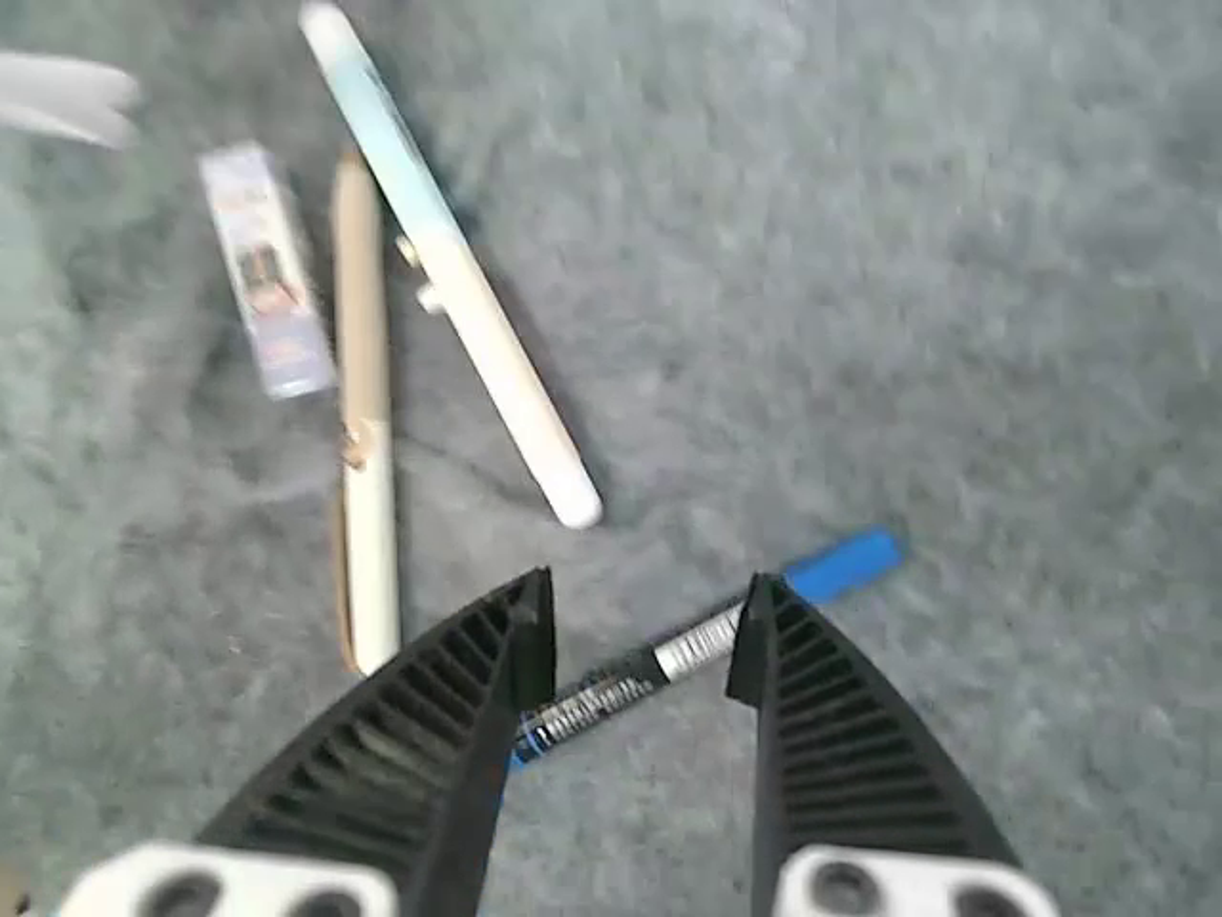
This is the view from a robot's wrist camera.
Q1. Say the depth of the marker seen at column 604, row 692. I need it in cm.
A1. Approx. 21.2 centimetres.

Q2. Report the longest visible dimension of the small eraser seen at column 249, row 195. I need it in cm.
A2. Approx. 6.2 centimetres.

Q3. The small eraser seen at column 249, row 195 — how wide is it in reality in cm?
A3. Approx. 1.8 centimetres.

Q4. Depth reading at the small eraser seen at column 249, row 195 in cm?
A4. Approx. 20.9 centimetres.

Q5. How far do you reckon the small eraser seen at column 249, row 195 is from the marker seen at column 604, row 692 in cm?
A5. Approx. 14.8 centimetres.

